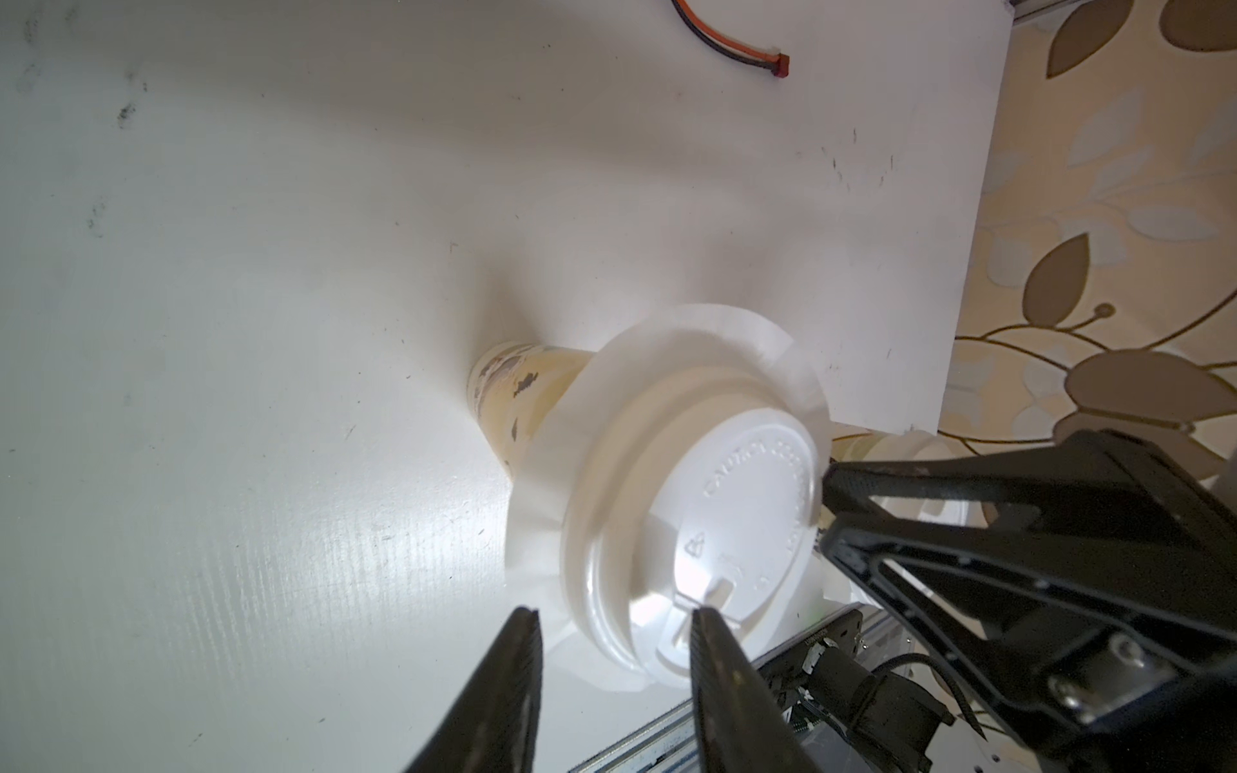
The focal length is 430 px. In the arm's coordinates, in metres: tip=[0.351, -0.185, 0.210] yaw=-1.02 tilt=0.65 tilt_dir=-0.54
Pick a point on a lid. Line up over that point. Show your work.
Lid: pixel (736, 522)
Where the gripper would land: (584, 593)
Offset right in the picture ≈ 0.043 m
Offset up in the picture ≈ 0.010 m
Picture right, in the arm's axes = (cos(yaw), sin(yaw)) = (cos(-1.02), sin(-1.02)) = (0.523, -0.852)
Picture up, in the arm's axes = (-sin(yaw), cos(yaw)) = (0.852, 0.523)
Move = offset right * picture right + offset up * picture up = 0.043 * (0.523, -0.852) + 0.010 * (0.852, 0.523) = (0.031, -0.031) m
Target = tip + move = (0.351, -0.185) + (0.031, -0.031) = (0.382, -0.216) m
Length of the move = sqrt(0.031^2 + (-0.031)^2) = 0.044 m
Already lined up (within 0.02 m)? 0.044 >= 0.02, so no
